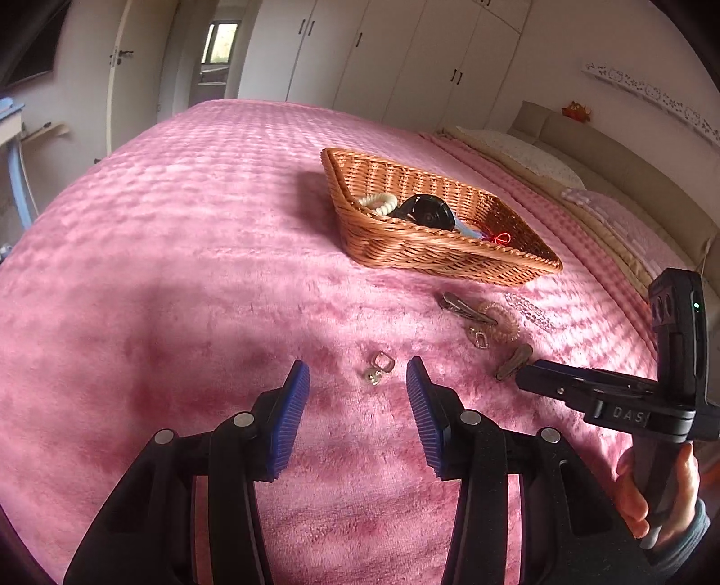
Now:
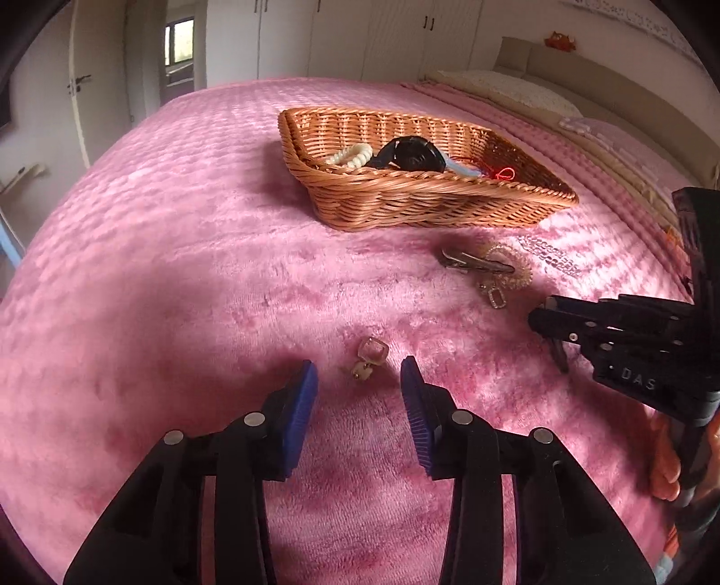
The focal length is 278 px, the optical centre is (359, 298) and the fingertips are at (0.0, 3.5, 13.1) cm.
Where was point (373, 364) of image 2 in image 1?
[382, 372]
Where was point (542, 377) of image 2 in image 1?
[512, 404]
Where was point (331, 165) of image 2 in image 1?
[367, 209]
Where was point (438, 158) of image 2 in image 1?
[449, 218]
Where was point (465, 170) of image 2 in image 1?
[469, 230]
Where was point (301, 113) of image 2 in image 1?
[339, 153]
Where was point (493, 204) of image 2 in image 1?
[488, 263]
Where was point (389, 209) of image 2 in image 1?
[405, 255]
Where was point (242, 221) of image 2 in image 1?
[279, 239]
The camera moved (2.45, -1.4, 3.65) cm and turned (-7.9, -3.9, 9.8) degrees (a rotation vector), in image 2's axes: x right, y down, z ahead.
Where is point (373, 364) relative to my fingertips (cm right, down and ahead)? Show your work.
Same point in image 1: (382, 372)
Lens distortion: small
With the camera's turn undone = (382, 372) rotated by (7.9, 3.9, -9.8) degrees = (409, 326)
Parallax in y = 326 - 364 = -38 px
Pixels from centre = 326 - 298 = 28 px
Depth = (focal length × move down - pixels from centre × move ahead) / parallax = (278 × (-1.4) - 28 × 3.65) / (-38) = (-389.2 - 102.2) / (-38) = -491.4 / (-38) = 12.9 cm
Right of the camera = (x - centre x) × depth / focal length = (373 - 359) × 12.9 / 278 = 0.6 cm
Down from the camera = (y - centre y) × depth / focal length = (364 - 298) × 12.9 / 278 = 3.1 cm
Offset = (right, down, depth) - fingertips = (0.6, 3.1, 12.9) - (0.0, 3.5, 13.1) = (0.6, -0.4, -0.2) cm
Would the fingertips close on that exact spot? yes
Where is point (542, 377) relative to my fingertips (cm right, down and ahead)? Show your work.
Same point in image 1: (512, 404)
Lens distortion: significant, but it mostly cancels in the depth
With the camera's turn undone = (512, 404) rotated by (7.9, 3.9, -9.8) degrees = (544, 337)
Parallax in y = 337 - 377 = -40 px
Pixels from centre = 337 - 298 = 39 px
Depth = (focal length × move down - pixels from centre × move ahead) / parallax = (278 × (-1.4) - 39 × 3.65) / (-40) = (-389.2 - 142.35) / (-40) = -531.55 / (-40) = 13.3 cm
Right of the camera ≈ 10.8 cm
Down from the camera ≈ 4.7 cm
Offset = (right, down, depth) - fingertips = (10.8, 4.7, 13.3) - (0.0, 3.5, 13.1) = (10.8, 1.2, 0.2) cm
Would the fingertips close on that exact spot? no
